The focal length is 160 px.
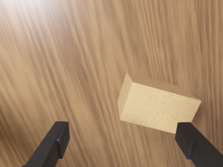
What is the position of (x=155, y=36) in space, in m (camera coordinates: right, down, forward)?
(0.068, -0.072, 0.245)

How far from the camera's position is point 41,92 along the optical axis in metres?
0.264

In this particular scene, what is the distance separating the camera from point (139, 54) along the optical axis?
0.824 ft

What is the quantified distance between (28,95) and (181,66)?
0.262 meters

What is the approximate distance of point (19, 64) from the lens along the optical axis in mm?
251

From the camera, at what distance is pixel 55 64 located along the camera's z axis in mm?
253

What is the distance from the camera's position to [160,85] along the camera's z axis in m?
0.221

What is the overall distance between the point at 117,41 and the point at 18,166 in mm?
310

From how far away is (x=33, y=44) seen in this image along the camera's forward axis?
0.800ft

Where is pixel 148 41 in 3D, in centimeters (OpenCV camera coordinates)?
(5.7, -6.5, 24.6)

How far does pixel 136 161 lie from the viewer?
30.6cm

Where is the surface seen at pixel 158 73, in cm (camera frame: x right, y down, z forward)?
(7.8, -1.6, 26.0)

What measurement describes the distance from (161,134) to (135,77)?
136 millimetres

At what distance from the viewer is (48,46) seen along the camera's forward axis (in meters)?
0.245

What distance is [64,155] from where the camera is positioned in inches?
11.77
